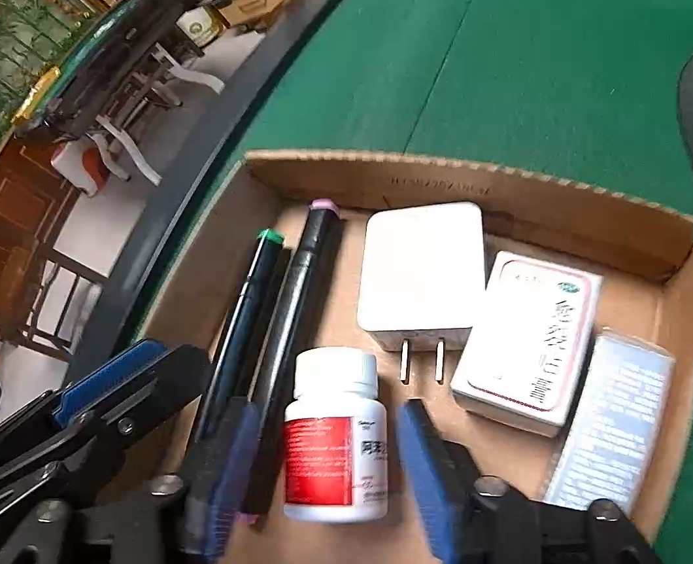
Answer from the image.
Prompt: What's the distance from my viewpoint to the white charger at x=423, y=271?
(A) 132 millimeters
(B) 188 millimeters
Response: (A)

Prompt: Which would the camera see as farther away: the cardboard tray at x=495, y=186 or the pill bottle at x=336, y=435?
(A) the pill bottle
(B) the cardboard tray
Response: (B)

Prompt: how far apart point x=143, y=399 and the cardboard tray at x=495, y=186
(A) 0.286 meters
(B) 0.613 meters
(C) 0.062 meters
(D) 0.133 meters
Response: (D)

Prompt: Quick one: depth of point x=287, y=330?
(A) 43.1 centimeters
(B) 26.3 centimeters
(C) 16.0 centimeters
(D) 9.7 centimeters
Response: (C)

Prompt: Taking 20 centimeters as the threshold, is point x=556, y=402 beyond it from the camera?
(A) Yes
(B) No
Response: (B)

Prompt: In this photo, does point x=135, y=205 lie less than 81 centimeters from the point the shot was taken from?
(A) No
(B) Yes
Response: (A)

